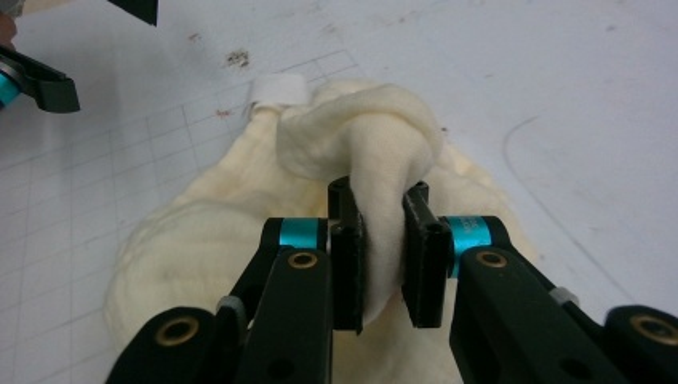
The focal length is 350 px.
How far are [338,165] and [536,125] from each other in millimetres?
125

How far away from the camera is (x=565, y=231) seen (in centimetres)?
16.0

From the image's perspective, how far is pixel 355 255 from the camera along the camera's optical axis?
7.9cm

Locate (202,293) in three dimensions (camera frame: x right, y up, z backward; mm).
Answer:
(-54, -40, -137)

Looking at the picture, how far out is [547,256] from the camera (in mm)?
154

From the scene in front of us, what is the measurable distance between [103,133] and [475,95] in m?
0.24

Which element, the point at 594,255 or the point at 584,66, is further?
the point at 584,66

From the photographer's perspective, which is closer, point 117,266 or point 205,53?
point 117,266

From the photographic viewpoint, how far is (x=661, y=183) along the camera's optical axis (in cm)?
16.9

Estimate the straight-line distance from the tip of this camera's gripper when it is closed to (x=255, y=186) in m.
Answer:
0.09

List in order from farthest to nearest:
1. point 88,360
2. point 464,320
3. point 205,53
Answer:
point 205,53
point 88,360
point 464,320

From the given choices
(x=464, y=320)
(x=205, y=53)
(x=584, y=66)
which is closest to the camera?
(x=464, y=320)

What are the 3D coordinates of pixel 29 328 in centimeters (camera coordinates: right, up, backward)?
(-13.9, -6.2, -15.6)

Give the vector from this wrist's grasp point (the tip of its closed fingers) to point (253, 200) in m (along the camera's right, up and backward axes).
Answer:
(-0.052, 0.002, -0.064)

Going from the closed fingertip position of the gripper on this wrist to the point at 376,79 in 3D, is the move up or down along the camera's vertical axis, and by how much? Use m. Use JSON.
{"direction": "up", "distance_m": 0.080}

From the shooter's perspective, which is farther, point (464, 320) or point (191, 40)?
point (191, 40)

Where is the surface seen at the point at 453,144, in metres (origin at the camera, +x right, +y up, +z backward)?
(0.064, 0.026, -0.193)

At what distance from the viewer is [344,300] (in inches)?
3.21

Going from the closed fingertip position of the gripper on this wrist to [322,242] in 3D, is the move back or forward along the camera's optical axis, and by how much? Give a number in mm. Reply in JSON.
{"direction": "back", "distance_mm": 29}

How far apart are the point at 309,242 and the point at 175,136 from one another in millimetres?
169

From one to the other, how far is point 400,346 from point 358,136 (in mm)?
71

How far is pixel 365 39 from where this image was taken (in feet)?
0.83

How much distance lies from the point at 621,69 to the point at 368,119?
202 mm

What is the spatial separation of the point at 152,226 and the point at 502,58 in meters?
0.23

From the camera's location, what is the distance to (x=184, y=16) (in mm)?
293

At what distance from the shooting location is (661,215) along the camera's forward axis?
16.0 cm

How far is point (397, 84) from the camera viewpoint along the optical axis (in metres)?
0.22
